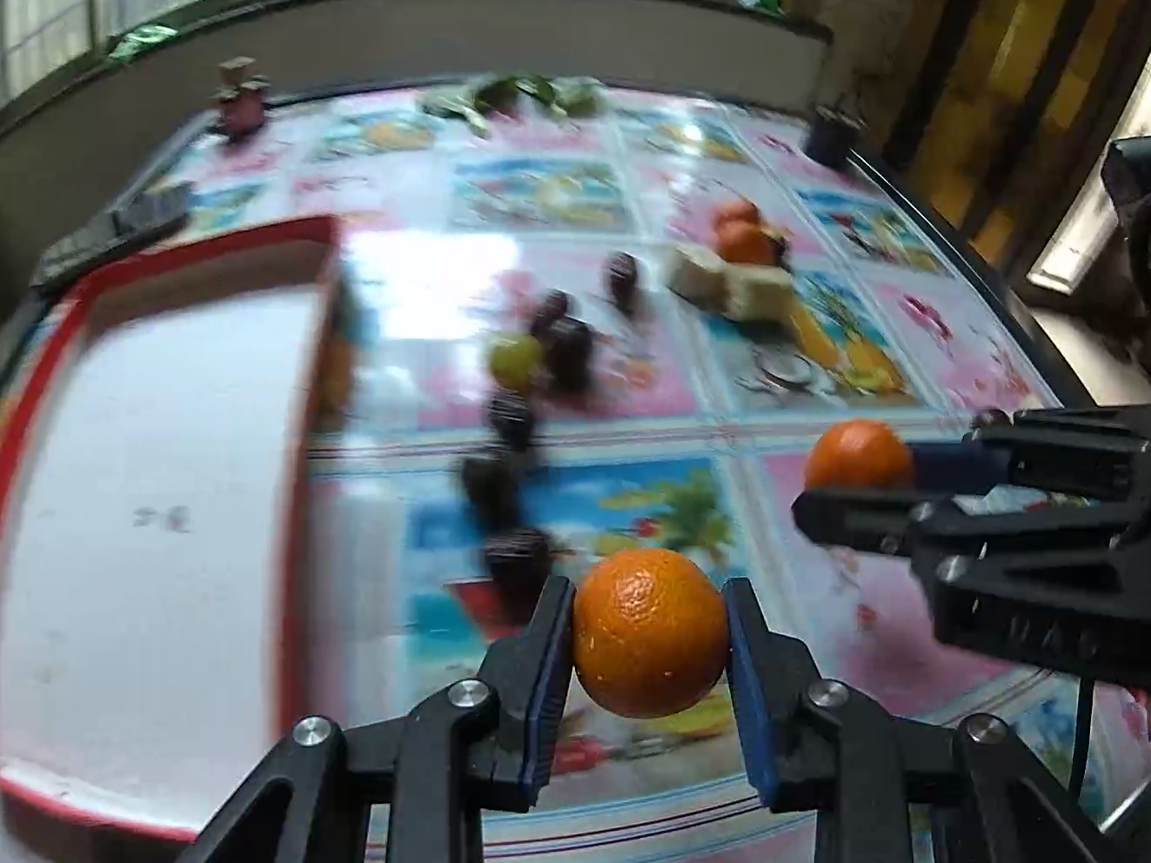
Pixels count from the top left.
Q: If y coordinates were measured upward from the bottom edge of the photo, which of the green fruit located at x=516, y=353 or the dark round fruit located at x=521, y=554 would have the smaller y? Format: JSON
A: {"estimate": "the dark round fruit"}
Q: Suppose a depth-based mist overlay is applied to the picture. Which of the dark round fruit located at x=521, y=554 or the orange located at x=652, y=645 would be hidden more by the mist? Format: JSON
A: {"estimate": "the dark round fruit"}
